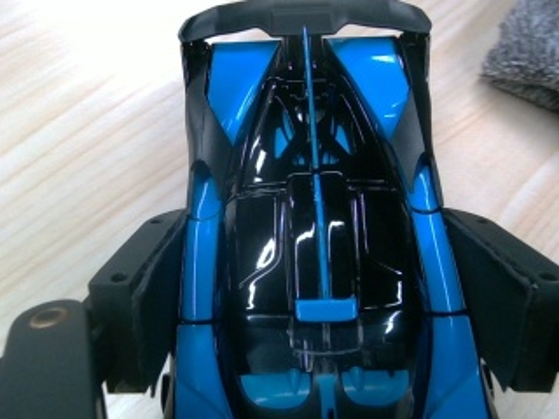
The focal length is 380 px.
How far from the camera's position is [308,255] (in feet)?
0.255

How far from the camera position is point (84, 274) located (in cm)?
12.1

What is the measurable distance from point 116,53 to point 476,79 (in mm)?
148

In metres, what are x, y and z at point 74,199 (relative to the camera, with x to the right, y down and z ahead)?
(-0.072, -0.003, 0.132)

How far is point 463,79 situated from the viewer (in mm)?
151

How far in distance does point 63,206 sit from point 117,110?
1.68 inches

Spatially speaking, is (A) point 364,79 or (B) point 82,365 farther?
(A) point 364,79

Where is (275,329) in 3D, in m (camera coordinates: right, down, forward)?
(-0.001, 0.024, 0.076)

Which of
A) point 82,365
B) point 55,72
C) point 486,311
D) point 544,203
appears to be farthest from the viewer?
point 55,72

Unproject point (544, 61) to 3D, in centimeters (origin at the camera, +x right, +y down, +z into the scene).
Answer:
(8.8, -4.9, 12.6)

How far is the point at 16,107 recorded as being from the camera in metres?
0.148

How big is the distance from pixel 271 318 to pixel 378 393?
25 mm

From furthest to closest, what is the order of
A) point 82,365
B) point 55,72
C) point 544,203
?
1. point 55,72
2. point 544,203
3. point 82,365

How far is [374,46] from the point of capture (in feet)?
0.307

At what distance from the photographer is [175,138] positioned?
5.57 inches

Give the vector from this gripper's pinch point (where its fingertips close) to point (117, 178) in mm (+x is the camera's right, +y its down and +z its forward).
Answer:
(-67, -19, 22)

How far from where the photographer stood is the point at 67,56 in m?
0.159

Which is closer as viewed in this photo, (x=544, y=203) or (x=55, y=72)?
(x=544, y=203)

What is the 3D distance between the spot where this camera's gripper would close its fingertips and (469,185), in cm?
6.2

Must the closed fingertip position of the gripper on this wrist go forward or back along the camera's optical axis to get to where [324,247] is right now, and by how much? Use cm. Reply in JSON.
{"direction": "back", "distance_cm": 3.6}

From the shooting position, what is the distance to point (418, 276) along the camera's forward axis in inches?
3.10

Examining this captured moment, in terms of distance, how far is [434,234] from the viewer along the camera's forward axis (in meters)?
0.082

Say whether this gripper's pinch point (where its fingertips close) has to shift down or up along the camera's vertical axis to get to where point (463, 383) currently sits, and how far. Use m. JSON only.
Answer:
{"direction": "down", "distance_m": 0.025}

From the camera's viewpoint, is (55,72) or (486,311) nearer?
(486,311)

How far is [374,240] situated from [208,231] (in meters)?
0.036
